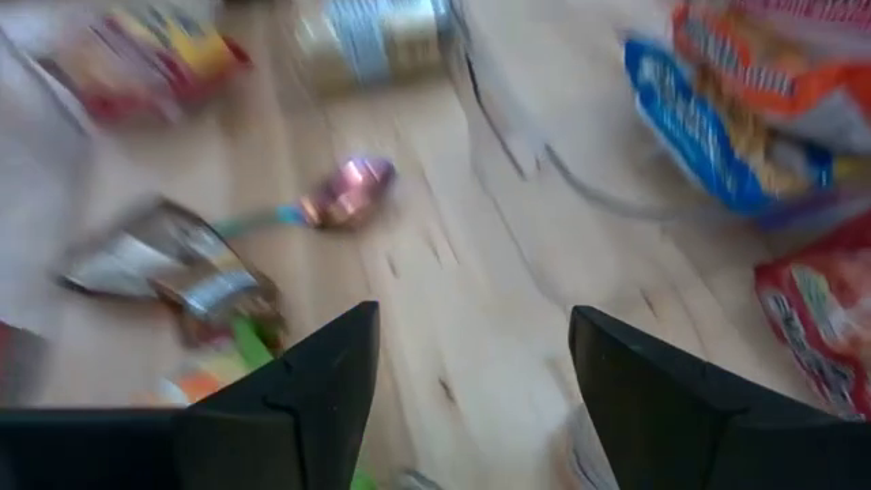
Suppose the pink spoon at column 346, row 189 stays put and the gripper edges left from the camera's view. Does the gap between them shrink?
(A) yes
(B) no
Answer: A
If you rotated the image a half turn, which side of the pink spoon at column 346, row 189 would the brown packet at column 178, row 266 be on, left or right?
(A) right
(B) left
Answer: A
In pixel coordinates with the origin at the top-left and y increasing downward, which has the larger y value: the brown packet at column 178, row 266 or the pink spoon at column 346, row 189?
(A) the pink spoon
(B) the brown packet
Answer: B
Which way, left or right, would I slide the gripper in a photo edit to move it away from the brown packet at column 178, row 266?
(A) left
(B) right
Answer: B
